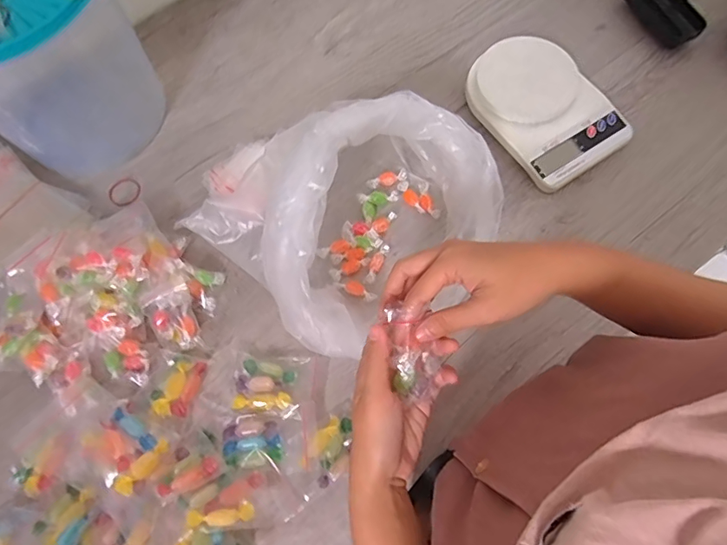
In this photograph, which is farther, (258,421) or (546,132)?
(546,132)

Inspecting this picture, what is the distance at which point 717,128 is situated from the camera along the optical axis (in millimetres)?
556

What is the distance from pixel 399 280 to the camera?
1.189 feet

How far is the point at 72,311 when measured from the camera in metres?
0.480

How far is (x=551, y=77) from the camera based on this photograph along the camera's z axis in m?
0.554

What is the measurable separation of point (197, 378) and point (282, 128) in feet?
0.996

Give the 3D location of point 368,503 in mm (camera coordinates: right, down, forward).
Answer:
(3, 152, 317)

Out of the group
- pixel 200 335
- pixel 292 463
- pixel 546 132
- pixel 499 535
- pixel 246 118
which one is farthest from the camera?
pixel 246 118

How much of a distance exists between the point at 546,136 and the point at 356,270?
26.1 cm

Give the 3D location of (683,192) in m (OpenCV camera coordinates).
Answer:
(0.355, -0.089, 0.534)

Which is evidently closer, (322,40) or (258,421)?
(258,421)

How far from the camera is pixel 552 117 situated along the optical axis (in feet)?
1.775

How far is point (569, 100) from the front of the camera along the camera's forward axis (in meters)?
0.544

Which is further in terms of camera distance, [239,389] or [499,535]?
[239,389]

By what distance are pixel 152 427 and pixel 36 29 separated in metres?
0.360

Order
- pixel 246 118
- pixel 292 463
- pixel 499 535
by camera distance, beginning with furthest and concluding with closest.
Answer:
pixel 246 118 > pixel 292 463 > pixel 499 535

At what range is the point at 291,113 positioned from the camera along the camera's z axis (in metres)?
0.587

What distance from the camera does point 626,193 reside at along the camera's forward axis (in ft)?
1.737

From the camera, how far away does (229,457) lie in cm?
43.6

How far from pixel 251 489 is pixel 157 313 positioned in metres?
0.193

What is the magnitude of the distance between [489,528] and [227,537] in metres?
0.260

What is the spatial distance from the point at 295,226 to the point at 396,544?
9.28 inches

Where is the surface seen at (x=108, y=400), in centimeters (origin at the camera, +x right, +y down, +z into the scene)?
(-24.3, 12.2, 46.0)
